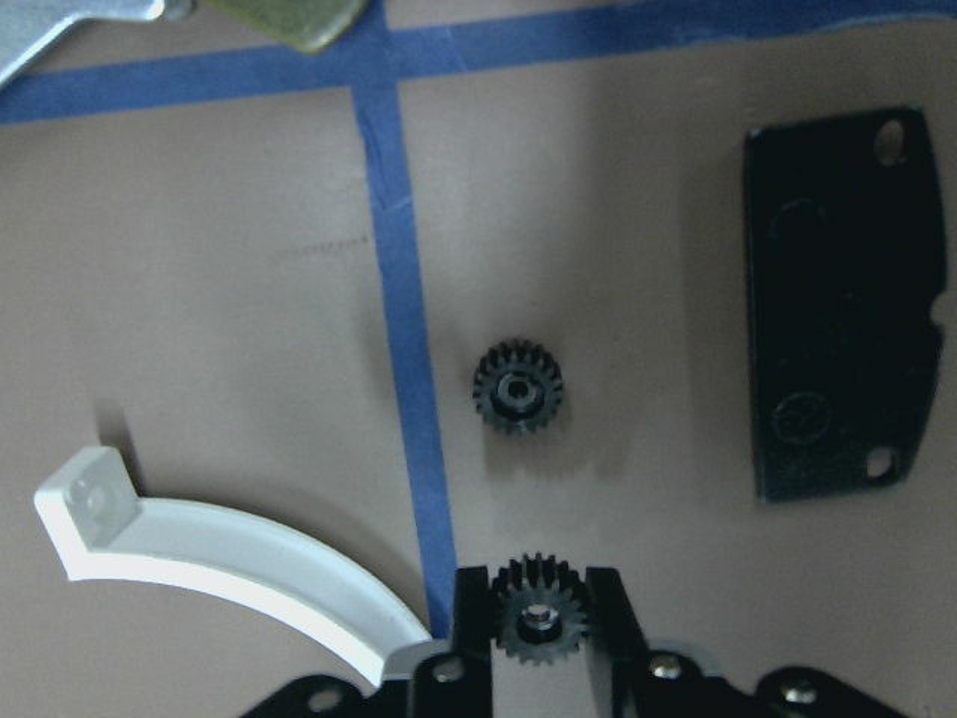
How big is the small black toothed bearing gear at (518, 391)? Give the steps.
Physical size: about 2.2 cm
Edges: (518, 340), (518, 433)
Size in the image = 433 - 340 = 93 px
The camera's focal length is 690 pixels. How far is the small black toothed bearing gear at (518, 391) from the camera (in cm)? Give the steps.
Distance = focal length * physical size / size in the image = 690 * 2.2 / 93 = 16.3 cm
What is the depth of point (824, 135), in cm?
14.2
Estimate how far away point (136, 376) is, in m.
0.18
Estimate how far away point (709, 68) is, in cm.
14.7
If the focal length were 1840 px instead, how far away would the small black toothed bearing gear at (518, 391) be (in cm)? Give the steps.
Distance = focal length * physical size / size in the image = 1840 * 2.2 / 93 = 43.5 cm
